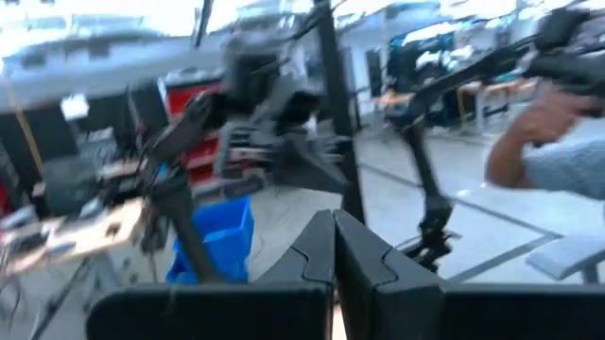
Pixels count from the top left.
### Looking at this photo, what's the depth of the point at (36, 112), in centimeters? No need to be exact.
~365 centimeters

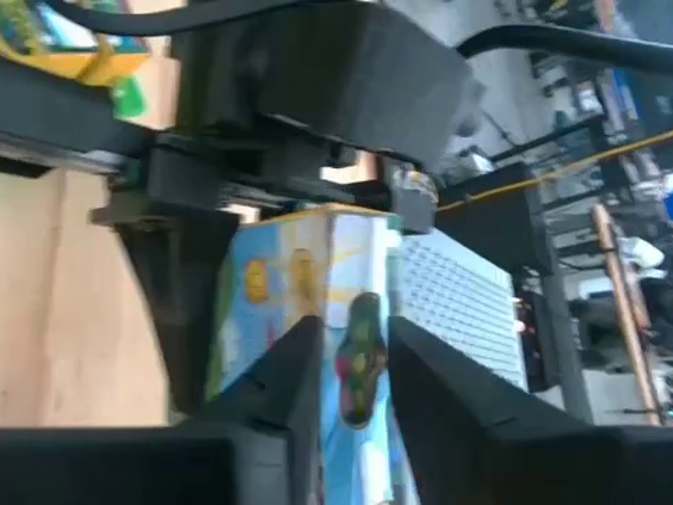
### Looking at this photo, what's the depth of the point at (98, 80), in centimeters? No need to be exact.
~27 centimeters

